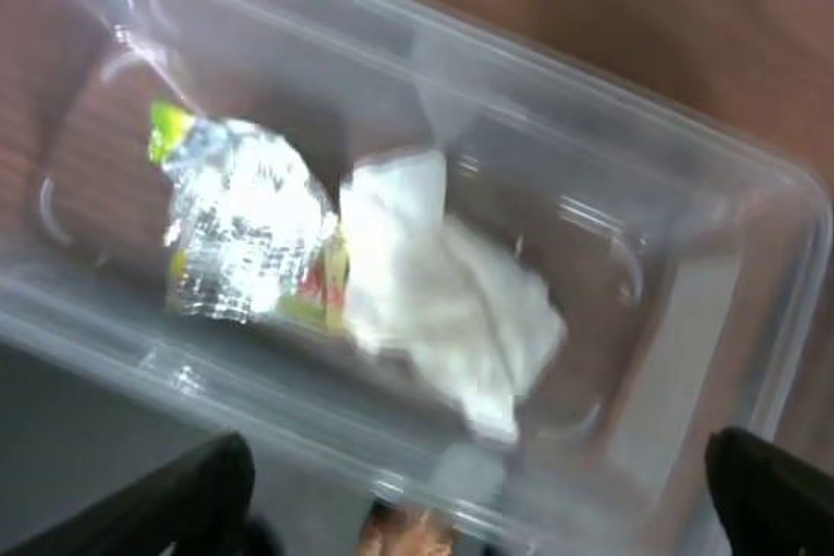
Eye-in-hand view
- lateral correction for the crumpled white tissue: Left.
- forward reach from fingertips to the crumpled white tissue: 120 mm.
